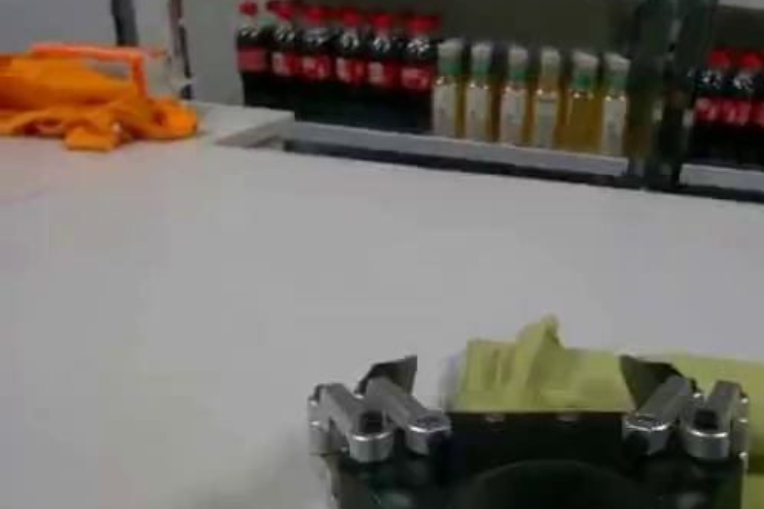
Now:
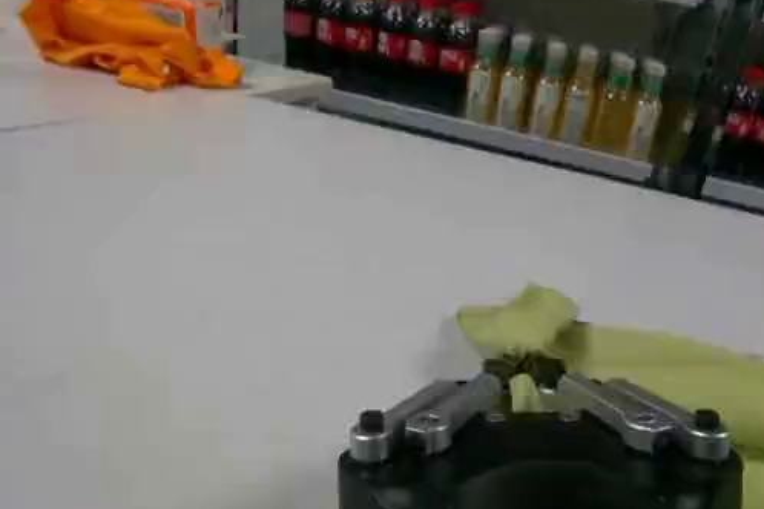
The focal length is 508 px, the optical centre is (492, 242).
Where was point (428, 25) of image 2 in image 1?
[385, 46]
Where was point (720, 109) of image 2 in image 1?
[687, 96]
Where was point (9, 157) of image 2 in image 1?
out of view
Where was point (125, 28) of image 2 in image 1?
[67, 89]
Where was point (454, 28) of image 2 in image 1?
[413, 46]
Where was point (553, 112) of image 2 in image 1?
[521, 119]
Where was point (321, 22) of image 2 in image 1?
[276, 55]
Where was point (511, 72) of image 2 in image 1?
[475, 84]
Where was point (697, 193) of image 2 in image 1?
[674, 182]
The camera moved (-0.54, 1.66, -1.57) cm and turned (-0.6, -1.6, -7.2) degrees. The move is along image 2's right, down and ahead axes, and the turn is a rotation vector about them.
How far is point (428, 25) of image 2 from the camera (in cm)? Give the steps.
In image 1: (385, 46)
Lens distortion: small
Without the rotation = (385, 46) rotated by (0.6, 1.6, 7.2) degrees = (425, 30)
Shift in y = 30 − 25 = 5 px, too small to triangulate
Depth ≈ 108.2 cm
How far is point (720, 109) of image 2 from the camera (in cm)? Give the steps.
In image 1: (687, 96)
Lens distortion: small
Without the rotation = (687, 96) rotated by (0.6, 1.6, 7.2) degrees = (721, 115)
Shift in y = 115 − 109 = 6 px, too small to triangulate
Depth ≈ 96.2 cm
